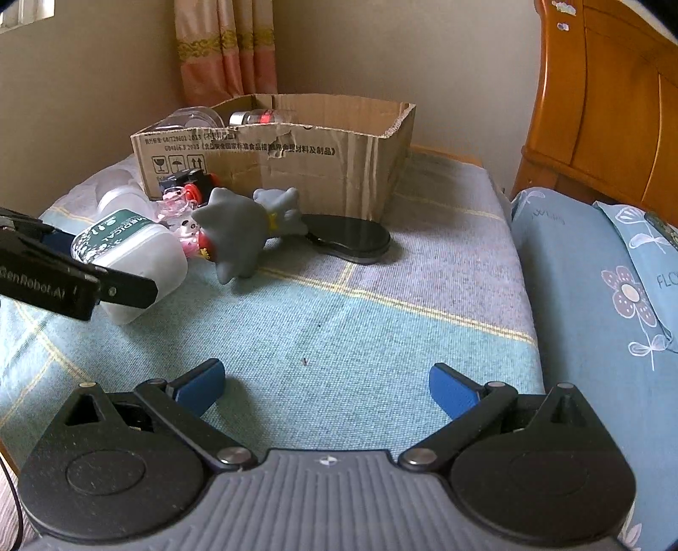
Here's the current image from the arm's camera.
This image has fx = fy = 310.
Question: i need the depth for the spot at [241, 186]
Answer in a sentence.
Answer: The spot at [241, 186] sits about 251 mm away.

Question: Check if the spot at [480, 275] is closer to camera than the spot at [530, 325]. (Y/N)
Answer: N

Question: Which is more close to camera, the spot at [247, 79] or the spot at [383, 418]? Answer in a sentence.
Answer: That's the spot at [383, 418].

